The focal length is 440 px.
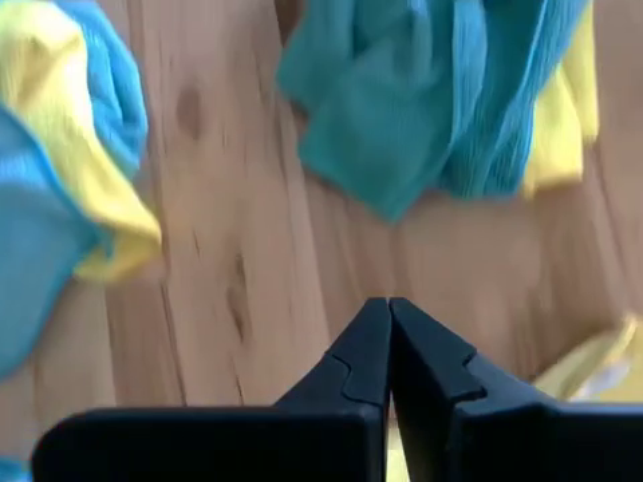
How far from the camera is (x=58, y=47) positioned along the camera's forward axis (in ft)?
0.779

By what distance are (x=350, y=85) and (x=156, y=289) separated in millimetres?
166

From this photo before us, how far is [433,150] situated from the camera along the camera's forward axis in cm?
21.8

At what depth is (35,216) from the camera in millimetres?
220

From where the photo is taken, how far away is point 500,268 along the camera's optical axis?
249 millimetres

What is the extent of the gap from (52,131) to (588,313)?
1.001ft

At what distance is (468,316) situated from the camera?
0.814 ft

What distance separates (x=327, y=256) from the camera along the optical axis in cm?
26.2

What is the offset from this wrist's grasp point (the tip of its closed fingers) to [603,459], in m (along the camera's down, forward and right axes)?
(-0.001, -0.074, 0.005)

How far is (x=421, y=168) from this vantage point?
22.4cm

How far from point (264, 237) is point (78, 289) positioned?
0.393ft

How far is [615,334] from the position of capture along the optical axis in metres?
0.217

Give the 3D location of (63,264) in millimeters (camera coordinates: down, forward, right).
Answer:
(13, 249, -141)

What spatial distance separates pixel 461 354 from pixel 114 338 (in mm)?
250

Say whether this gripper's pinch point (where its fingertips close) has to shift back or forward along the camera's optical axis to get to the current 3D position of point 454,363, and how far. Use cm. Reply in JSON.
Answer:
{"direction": "back", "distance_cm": 3.9}

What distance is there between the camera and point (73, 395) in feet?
0.883

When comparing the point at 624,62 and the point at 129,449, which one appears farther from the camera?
the point at 624,62

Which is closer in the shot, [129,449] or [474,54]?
[129,449]

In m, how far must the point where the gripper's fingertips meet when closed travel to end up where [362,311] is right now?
0.015

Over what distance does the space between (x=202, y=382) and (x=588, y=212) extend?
0.820ft

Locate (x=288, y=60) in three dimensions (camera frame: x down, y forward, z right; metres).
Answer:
(-0.103, 0.251, -0.018)

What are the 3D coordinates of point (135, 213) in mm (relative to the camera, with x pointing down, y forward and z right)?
(-15, 245, -101)

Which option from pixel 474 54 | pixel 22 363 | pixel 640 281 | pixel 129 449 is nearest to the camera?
pixel 129 449

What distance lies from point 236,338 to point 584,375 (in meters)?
0.194

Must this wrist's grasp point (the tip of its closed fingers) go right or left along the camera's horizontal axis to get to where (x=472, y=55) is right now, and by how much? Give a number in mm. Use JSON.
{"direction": "right", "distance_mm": 54}

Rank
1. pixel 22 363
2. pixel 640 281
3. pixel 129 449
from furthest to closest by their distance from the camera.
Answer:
pixel 22 363, pixel 640 281, pixel 129 449

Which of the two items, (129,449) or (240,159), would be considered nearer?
(129,449)
